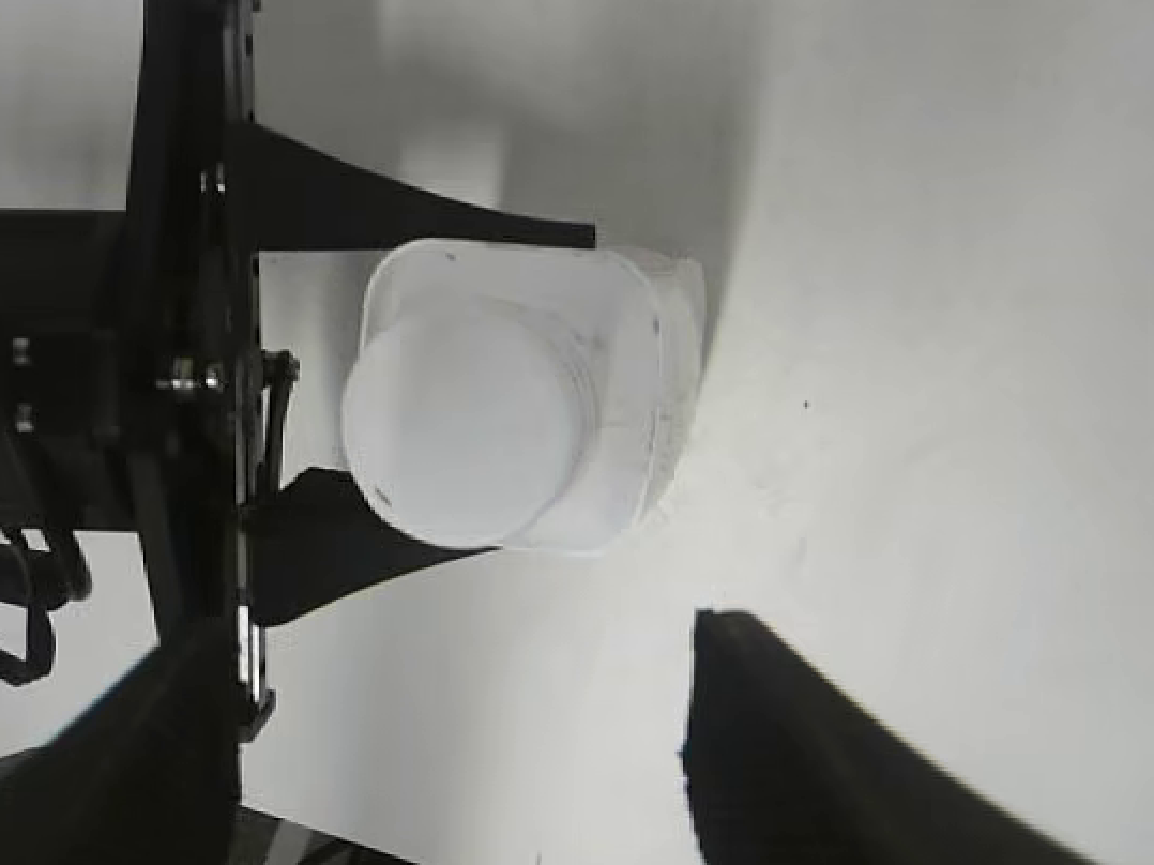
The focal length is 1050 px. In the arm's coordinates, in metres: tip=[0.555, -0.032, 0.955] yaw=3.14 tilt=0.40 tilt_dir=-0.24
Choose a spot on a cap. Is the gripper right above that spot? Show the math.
Cap: at (465, 414)
Spot straight below the gripper: (622, 481)
Error right in the picture ≈ -0.021 m
Error up in the picture ≈ 0.018 m
Picture right, in the arm's axes = (cos(yaw), sin(yaw)) = (cos(3.14), sin(3.14)) = (-1.000, 0.002)
Picture up, in the arm's axes = (-sin(yaw), cos(yaw)) = (-0.002, -1.000)
Move = error right · picture right + error up · picture up = -0.021 · (-1.000, 0.002) + 0.018 · (-0.002, -1.000) = (0.021, -0.018) m
New position = tip + move = (0.555, -0.032) + (0.021, -0.018) = (0.576, -0.050) m
Distance to move = √(0.021² + (-0.018)²) = 0.028 m
Lined up (within 0.02 m)? 0.028 ≥ 0.02, so no
